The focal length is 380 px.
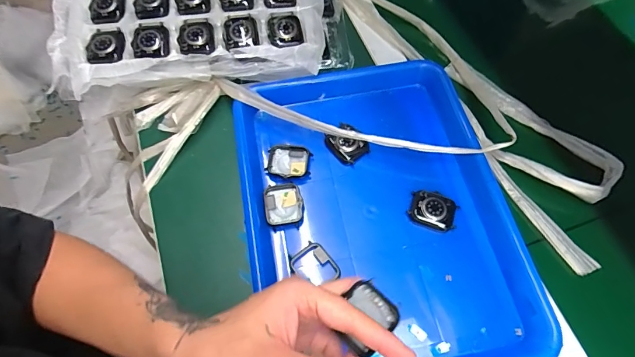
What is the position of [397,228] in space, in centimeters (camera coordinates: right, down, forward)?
(8.0, 5.0, 37.8)

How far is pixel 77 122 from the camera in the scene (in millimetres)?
1332

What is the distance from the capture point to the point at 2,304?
275 mm

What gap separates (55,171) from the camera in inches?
46.83

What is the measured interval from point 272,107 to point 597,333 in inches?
16.61

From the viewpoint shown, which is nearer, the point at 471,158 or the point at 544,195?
the point at 471,158

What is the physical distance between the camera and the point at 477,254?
0.366 metres

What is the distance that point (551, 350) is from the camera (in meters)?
0.309

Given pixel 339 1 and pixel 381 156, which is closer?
pixel 381 156

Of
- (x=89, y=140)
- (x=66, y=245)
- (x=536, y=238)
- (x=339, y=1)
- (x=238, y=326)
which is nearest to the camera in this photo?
(x=238, y=326)

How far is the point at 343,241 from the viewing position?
1.236 feet

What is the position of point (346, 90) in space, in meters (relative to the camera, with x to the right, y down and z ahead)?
(0.034, -0.105, 0.446)

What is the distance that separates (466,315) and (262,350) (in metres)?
0.210

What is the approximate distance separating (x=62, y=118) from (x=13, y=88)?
0.160 meters

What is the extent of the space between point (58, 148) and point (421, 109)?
1.242 m

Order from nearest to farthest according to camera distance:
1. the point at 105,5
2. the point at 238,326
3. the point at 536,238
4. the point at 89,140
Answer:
1. the point at 238,326
2. the point at 536,238
3. the point at 105,5
4. the point at 89,140

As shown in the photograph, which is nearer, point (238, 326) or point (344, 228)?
point (238, 326)

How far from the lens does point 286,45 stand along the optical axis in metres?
0.416

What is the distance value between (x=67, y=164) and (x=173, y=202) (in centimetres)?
100.1

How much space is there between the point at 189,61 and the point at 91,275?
0.235 m

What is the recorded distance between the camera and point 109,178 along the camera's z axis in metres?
1.135

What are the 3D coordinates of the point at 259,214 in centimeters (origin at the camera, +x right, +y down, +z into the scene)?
(-6.0, 3.8, 38.6)

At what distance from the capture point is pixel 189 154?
1.419ft
